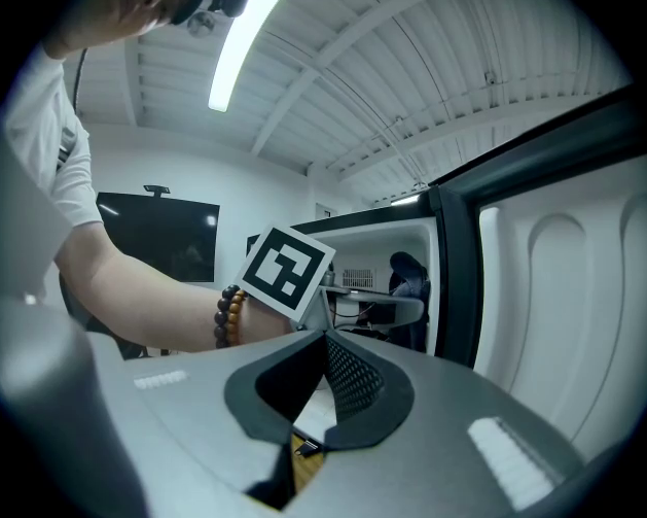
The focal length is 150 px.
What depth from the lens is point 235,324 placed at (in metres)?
0.126

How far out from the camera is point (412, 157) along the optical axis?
1990 millimetres

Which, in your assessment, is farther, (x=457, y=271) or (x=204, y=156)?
(x=204, y=156)

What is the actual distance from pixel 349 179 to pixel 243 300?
291.0cm

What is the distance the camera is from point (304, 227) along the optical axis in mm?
256

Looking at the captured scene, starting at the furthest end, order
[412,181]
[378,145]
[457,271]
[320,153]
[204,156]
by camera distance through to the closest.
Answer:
[412,181]
[320,153]
[378,145]
[204,156]
[457,271]

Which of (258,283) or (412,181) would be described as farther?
(412,181)

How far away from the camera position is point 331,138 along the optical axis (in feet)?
5.983

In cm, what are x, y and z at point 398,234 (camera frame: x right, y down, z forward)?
(9.8, -3.2, 19.0)

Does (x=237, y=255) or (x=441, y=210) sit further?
(x=237, y=255)

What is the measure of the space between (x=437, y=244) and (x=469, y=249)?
2.63 inches

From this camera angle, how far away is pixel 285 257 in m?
0.123

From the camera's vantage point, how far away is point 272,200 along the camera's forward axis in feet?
6.659

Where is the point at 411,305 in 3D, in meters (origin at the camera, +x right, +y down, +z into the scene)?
(0.092, 0.049, 0.146)

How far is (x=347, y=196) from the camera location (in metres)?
2.822

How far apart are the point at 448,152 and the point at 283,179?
8.623ft

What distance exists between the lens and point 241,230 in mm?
1750

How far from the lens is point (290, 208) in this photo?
2.205 meters

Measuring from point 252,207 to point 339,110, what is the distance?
62.71 inches

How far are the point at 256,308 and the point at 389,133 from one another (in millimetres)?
2433

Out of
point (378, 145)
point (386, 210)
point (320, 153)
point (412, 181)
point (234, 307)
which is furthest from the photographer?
point (412, 181)

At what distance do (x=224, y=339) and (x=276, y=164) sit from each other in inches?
101.36

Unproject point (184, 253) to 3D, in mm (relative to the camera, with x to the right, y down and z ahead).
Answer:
(-1199, -36, 1088)
